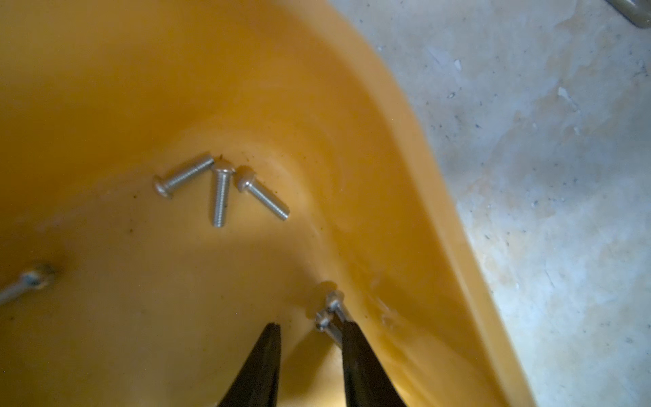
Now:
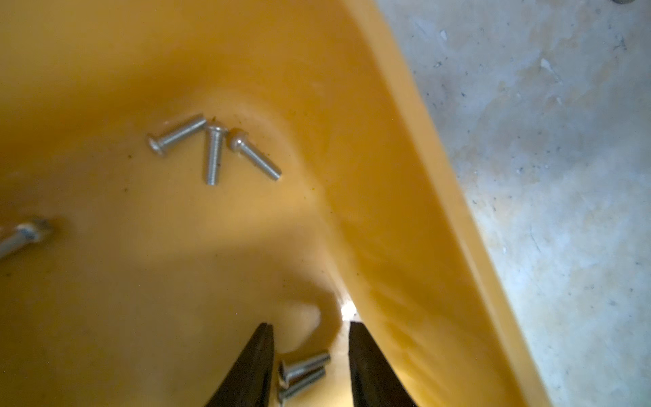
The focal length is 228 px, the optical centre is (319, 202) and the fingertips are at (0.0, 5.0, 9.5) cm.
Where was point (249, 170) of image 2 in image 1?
[256, 209]
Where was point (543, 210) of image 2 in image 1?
[557, 244]
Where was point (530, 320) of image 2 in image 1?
[543, 358]
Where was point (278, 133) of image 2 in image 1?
[286, 171]
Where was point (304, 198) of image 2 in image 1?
[312, 236]
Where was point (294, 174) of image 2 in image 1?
[302, 212]
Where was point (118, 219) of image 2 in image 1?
[122, 262]
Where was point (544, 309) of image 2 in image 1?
[558, 347]
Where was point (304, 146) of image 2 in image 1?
[313, 185]
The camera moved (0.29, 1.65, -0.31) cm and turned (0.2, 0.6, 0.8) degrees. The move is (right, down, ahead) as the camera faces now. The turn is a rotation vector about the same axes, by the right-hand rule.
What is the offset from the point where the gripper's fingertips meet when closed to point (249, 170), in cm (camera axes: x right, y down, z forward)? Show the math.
Same point in image 1: (256, 209)
Lens distortion: small
With the camera's turn undone = (256, 209) rotated by (-0.2, -0.6, -0.8) degrees = (254, 211)
Disparity in y = 211 − 170 = 41 px
Pixels from centre = 211 − 202 = 9 px
Depth = (focal length × move down − pixels from centre × move ahead) / disparity = (228 × 1.65 − 9 × (-0.31)) / 41 = (376.2 − (-2.79)) / 41 = 378.99 / 41 = 9.2 cm
Right of the camera = (x − centre x) × depth / focal length = (249 − 319) × 9.2 / 228 = -2.8 cm
Down from the camera = (y − centre y) × depth / focal length = (170 − 202) × 9.2 / 228 = -1.3 cm
From the fingertips = (right, down, depth) − fingertips = (-2.8, -1.3, 9.2) − (0.0, 5.0, 9.5) = (-2.8, -6.3, -0.3) cm
Is that point where the fingertips would close? no
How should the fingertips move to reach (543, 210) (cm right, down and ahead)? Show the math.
Same point in image 1: (557, 244)
Lens distortion: small
With the camera's turn undone = (557, 244) rotated by (-0.2, -0.6, -0.8) degrees = (553, 241)
Disparity in y = 241 − 210 = 31 px
Pixels from centre = 241 − 202 = 39 px
Depth = (focal length × move down − pixels from centre × move ahead) / disparity = (228 × 1.65 − 39 × (-0.31)) / 31 = (376.2 − (-12.09)) / 31 = 388.29 / 31 = 12.5 cm
Right of the camera = (x − centre x) × depth / focal length = (543 − 319) × 12.5 / 228 = 12.3 cm
Down from the camera = (y − centre y) × depth / focal length = (210 − 202) × 12.5 / 228 = 0.4 cm
From the fingertips = (right, down, depth) − fingertips = (12.3, 0.4, 12.5) − (0.0, 5.0, 9.5) = (12.3, -4.6, 3.0) cm
Is that point where the fingertips would close? no
